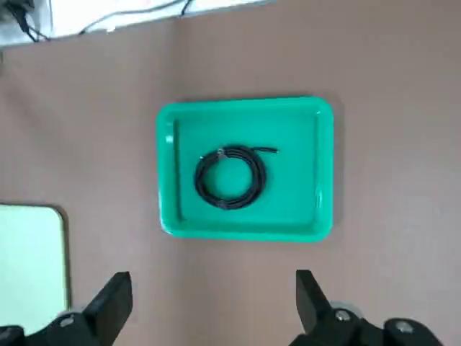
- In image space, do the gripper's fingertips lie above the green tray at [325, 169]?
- No.
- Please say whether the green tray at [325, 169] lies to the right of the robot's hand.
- Yes.
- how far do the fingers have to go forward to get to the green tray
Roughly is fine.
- 359 mm.
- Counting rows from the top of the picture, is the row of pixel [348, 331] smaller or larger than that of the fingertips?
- Larger.
